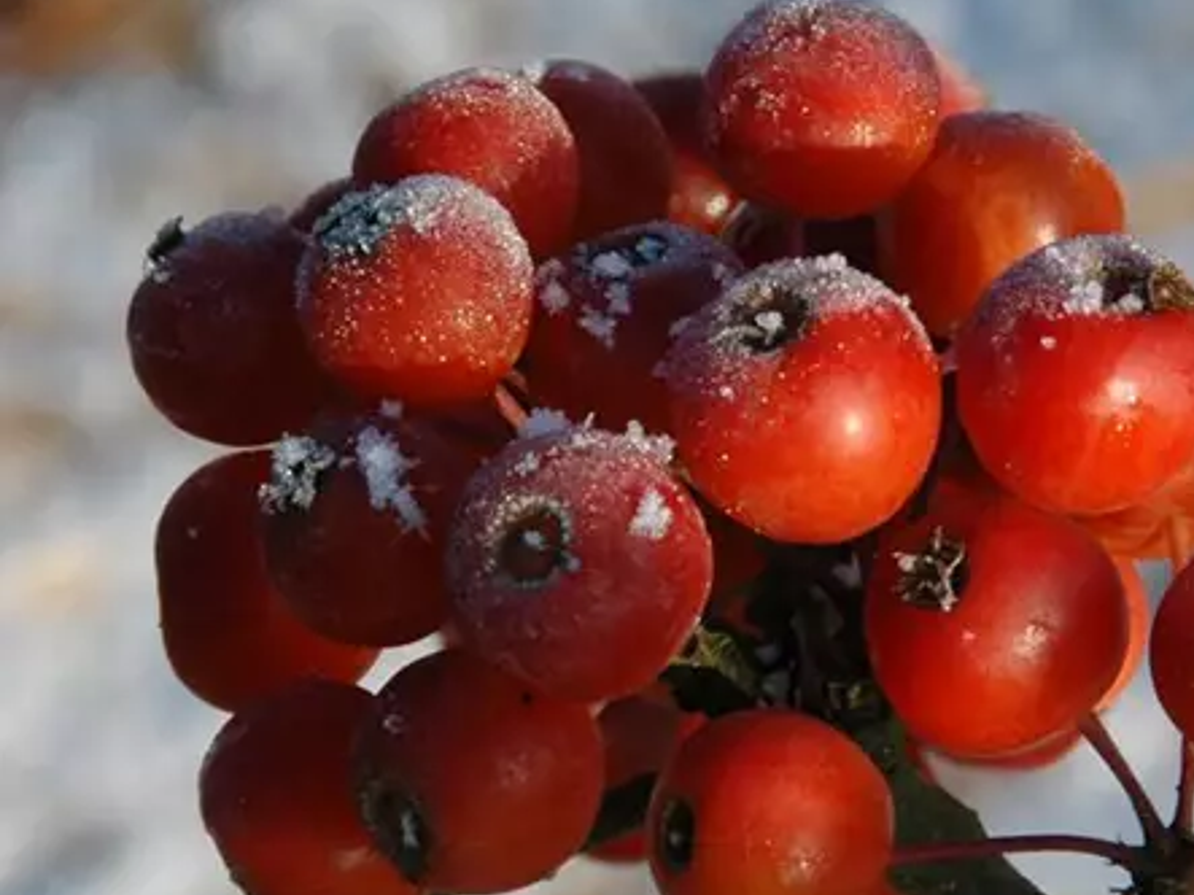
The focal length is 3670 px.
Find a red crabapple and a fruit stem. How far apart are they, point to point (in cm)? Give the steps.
Red crabapple: at (804, 400), depth: about 16.5 cm
Fruit stem: at (1012, 847), depth: about 17.7 cm
Difference across the image: about 2.4 cm
Depth difference = 17.7 - 16.5 = 1.2 cm
Total distance = sqrt(difference across the image^2 + depth difference^2) = sqrt(2.4^2 + 1.2^2) = 2.7 cm
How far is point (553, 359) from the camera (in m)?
0.17
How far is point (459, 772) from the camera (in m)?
0.17
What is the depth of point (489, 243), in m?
0.17
